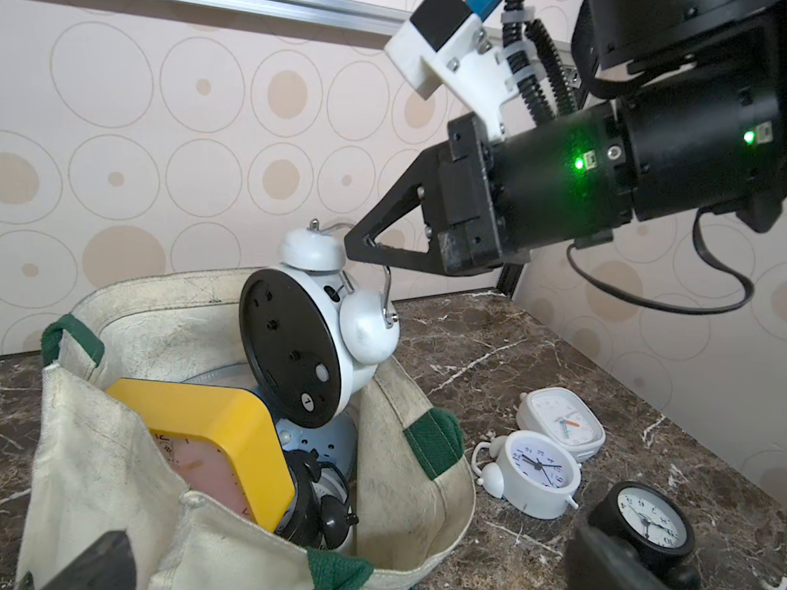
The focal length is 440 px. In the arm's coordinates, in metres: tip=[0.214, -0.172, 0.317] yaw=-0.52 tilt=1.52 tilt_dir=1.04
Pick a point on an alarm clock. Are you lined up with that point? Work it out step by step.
Alarm clock: at (303, 350)
Going straight down, the gripper lands: below the picture
Offset right in the picture ≈ -0.017 m
Offset up in the picture ≈ 0.193 m
Picture right, in the arm's axes = (cos(yaw), sin(yaw)) = (cos(-0.52), sin(-0.52)) = (0.868, -0.497)
Picture up, in the arm's axes = (-sin(yaw), cos(yaw)) = (0.497, 0.868)
Move = offset right × picture right + offset up × picture up = -0.017 × (0.868, -0.497) + 0.193 × (0.497, 0.868) = (0.081, 0.176) m
Goal = tip + move = (0.214, -0.172) + (0.081, 0.176) = (0.295, 0.004) m
Distance to move = √(0.081² + 0.176²) = 0.194 m
Lined up (within 0.02 m)? 0.194 ≥ 0.02, so no
